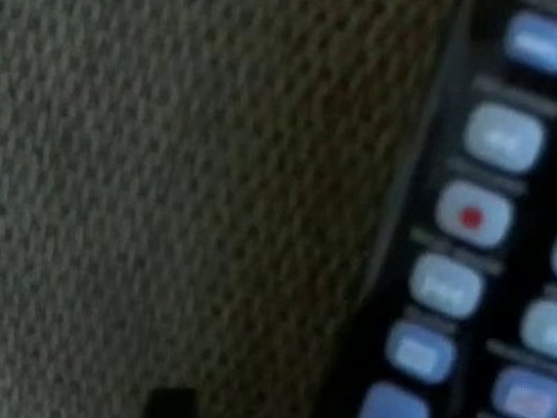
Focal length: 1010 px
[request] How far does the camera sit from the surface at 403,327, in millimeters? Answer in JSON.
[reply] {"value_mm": 127}
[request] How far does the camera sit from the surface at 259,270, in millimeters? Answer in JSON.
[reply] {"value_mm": 157}
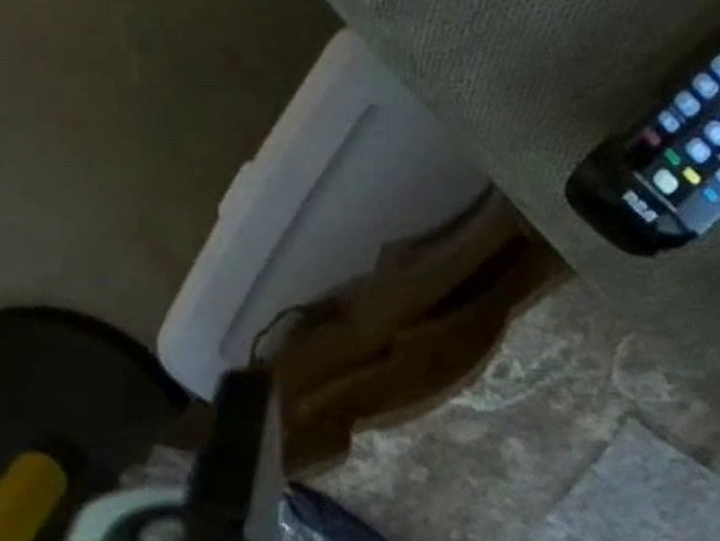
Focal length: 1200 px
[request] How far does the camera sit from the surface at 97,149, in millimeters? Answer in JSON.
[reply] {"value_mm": 1247}
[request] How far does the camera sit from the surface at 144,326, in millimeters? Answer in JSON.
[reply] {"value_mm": 1317}
